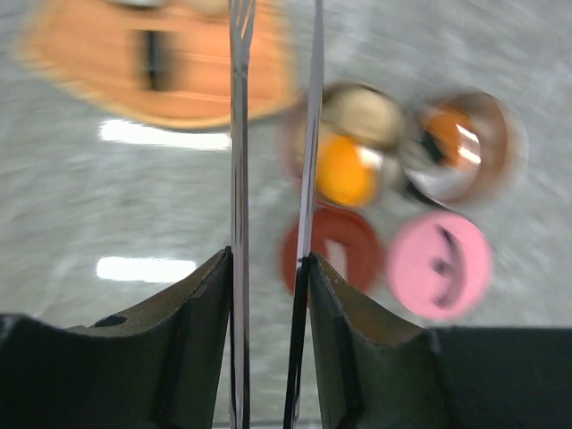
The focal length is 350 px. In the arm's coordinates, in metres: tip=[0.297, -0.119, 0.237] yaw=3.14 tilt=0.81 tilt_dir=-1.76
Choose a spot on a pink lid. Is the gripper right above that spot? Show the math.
Pink lid: pixel (440, 259)
Spot straight below the gripper: (240, 215)
Error right in the picture ≈ 0.223 m
Error up in the picture ≈ -0.051 m
Picture right, in the arm's axes = (cos(yaw), sin(yaw)) = (cos(3.14), sin(3.14)) = (-1.000, 0.002)
Picture up, in the arm's axes = (-sin(yaw), cos(yaw)) = (-0.002, -1.000)
Move = error right × picture right + error up × picture up = 0.223 × (-1.000, 0.002) + (-0.051) × (-0.002, -1.000) = (-0.223, 0.051) m
Target = tip + move = (0.297, -0.119) + (-0.223, 0.051) = (0.074, -0.068) m
Length of the move = √((-0.223)² + 0.051²) = 0.229 m
Lined up (within 0.02 m)? 0.229 ≥ 0.02, so no
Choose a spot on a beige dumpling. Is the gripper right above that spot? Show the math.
Beige dumpling: pixel (368, 116)
Spot straight below the gripper: (240, 215)
Error right in the picture ≈ 0.104 m
Error up in the picture ≈ 0.090 m
Picture right, in the arm's axes = (cos(yaw), sin(yaw)) = (cos(3.14), sin(3.14)) = (-1.000, 0.002)
Picture up, in the arm's axes = (-sin(yaw), cos(yaw)) = (-0.002, -1.000)
Move = error right × picture right + error up × picture up = 0.104 × (-1.000, 0.002) + 0.090 × (-0.002, -1.000) = (-0.104, -0.090) m
Target = tip + move = (0.297, -0.119) + (-0.104, -0.090) = (0.193, -0.209) m
Length of the move = √((-0.104)² + (-0.090)²) = 0.138 m
Lined up (within 0.02 m)? 0.138 ≥ 0.02, so no
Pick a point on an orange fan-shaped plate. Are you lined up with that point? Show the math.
Orange fan-shaped plate: pixel (86, 42)
Spot straight below the gripper: (240, 215)
Error right in the picture ≈ -0.139 m
Error up in the picture ≈ 0.160 m
Picture right, in the arm's axes = (cos(yaw), sin(yaw)) = (cos(3.14), sin(3.14)) = (-1.000, 0.002)
Picture up, in the arm's axes = (-sin(yaw), cos(yaw)) = (-0.002, -1.000)
Move = error right × picture right + error up × picture up = -0.139 × (-1.000, 0.002) + 0.160 × (-0.002, -1.000) = (0.139, -0.160) m
Target = tip + move = (0.297, -0.119) + (0.139, -0.160) = (0.436, -0.279) m
Length of the move = √(0.139² + (-0.160)²) = 0.212 m
Lined up (within 0.02 m)? 0.212 ≥ 0.02, so no
